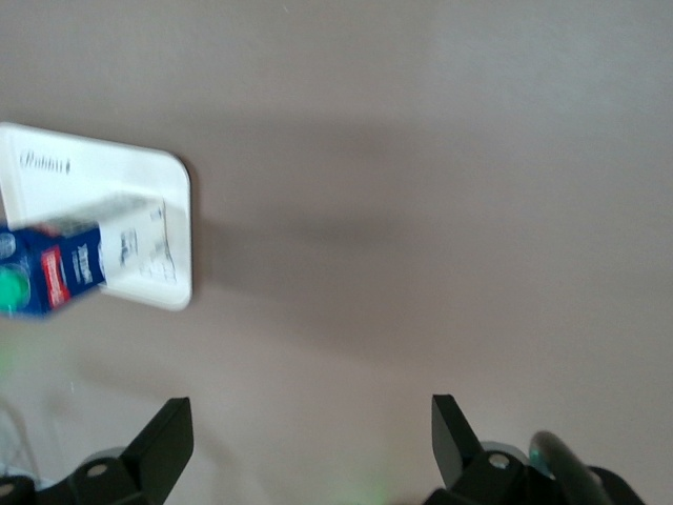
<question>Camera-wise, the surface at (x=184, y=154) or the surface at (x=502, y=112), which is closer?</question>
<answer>Closer: the surface at (x=502, y=112)</answer>
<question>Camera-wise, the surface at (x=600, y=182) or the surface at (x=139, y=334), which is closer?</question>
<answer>Closer: the surface at (x=600, y=182)</answer>
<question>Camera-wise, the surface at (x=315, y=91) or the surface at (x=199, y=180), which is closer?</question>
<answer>Closer: the surface at (x=315, y=91)</answer>
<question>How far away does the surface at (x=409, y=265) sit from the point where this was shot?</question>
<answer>Maybe 48 centimeters.</answer>
